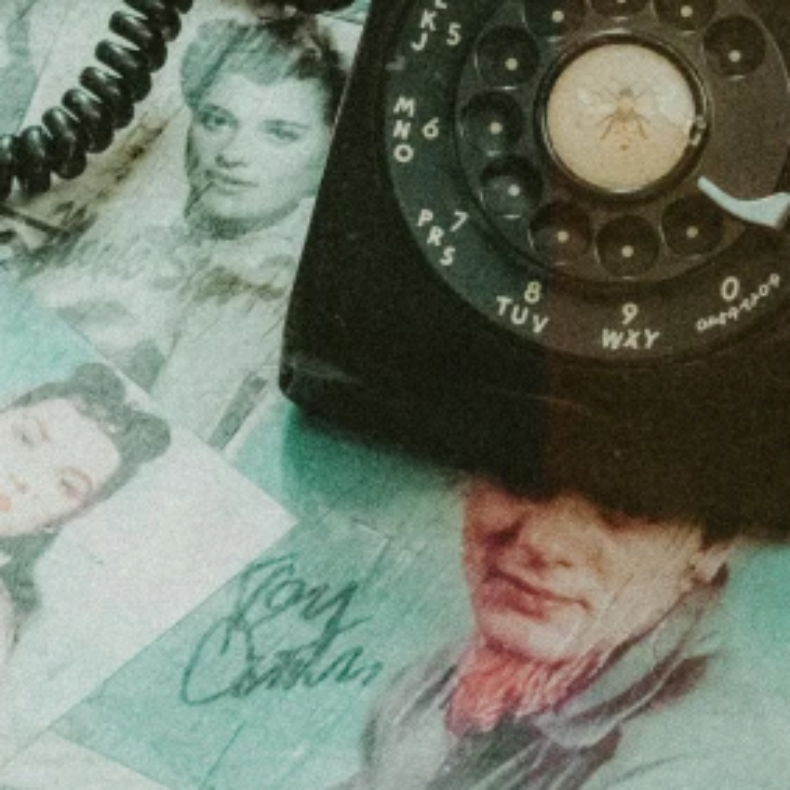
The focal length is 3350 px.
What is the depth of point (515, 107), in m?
0.86
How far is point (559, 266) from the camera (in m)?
0.84
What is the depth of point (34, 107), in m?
0.93
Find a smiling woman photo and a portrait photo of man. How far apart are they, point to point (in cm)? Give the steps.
Smiling woman photo: at (205, 230), depth ≈ 91.5 cm
Portrait photo of man: at (568, 732), depth ≈ 84.5 cm
Offset across the image ≈ 15.8 cm
Depth offset = 91.5 - 84.5 = 7.0 cm
Straight-line distance = √(offset across the image² + depth offset²) = √(15.8² + 7.0²) = 17.3 cm
